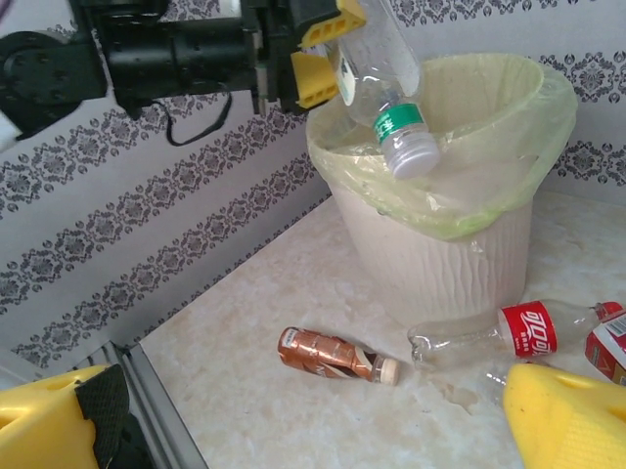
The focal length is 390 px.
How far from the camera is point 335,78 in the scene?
334 millimetres

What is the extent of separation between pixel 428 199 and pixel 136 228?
0.581 m

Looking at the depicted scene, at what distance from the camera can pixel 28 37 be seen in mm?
258

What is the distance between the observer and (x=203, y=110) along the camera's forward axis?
74.8 cm

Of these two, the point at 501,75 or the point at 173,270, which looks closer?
the point at 501,75

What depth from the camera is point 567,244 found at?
0.581 m

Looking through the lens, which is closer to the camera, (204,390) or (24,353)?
(204,390)

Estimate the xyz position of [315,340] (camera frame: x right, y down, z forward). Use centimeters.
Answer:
(0.3, 13.8, 52.1)

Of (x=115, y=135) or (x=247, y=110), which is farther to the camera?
(x=247, y=110)

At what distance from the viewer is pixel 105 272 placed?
72.6cm

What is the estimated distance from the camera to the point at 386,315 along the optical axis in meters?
0.593

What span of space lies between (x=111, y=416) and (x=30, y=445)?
0.024 m

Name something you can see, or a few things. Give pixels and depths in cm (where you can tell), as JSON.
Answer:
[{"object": "brown-labelled bottle", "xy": [332, 354], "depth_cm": 50.6}, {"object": "red-labelled clear bottle", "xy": [509, 333]}]

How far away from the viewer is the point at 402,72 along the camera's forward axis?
0.315m

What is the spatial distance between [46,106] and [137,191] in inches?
18.21

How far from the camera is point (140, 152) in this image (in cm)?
70.2

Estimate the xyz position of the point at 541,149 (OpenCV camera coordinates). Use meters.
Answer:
(0.208, -0.081, 0.348)

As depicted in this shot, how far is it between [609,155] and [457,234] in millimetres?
368
